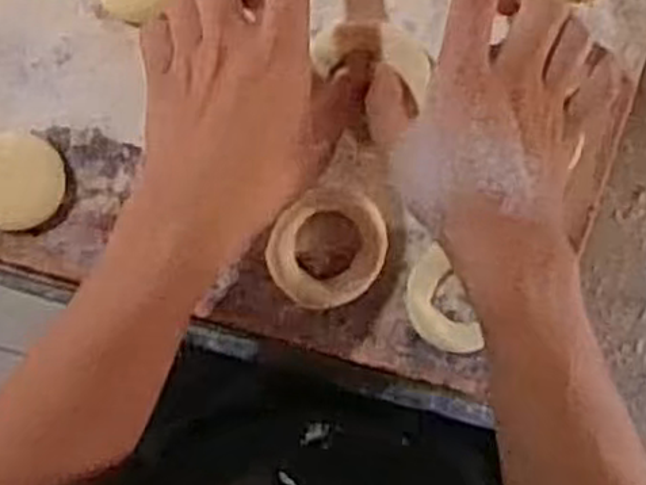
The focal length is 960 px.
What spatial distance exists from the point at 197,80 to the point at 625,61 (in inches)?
9.59

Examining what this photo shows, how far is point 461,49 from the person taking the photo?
17.66 inches

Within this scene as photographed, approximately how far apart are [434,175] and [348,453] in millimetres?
190

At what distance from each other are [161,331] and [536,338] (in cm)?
17.0

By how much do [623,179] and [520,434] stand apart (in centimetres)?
20.9

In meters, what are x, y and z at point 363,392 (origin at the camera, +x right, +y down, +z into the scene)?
(0.024, 0.090, 0.580)

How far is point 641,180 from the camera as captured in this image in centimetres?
59.1

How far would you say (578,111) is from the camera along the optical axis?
47.3 cm

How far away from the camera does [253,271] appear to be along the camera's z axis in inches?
20.46

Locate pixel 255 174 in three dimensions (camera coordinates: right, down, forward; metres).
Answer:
(-0.030, -0.030, 0.420)

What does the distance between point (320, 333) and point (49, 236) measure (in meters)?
0.155

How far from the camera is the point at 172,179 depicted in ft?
1.357

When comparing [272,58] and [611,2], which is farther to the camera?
[611,2]

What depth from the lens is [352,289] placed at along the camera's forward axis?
0.523 metres

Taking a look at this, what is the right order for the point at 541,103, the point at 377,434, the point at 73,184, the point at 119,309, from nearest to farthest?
1. the point at 119,309
2. the point at 541,103
3. the point at 73,184
4. the point at 377,434

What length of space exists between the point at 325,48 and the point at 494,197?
0.131 m

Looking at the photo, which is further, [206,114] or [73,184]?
[73,184]

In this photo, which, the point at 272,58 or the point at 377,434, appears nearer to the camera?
the point at 272,58

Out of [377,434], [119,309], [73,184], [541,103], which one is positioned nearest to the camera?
[119,309]

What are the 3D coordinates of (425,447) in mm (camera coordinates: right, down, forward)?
(63, 126, 589)

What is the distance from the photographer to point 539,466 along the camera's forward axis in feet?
1.477

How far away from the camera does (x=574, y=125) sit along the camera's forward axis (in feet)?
1.536

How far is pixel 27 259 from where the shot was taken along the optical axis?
1.687 ft
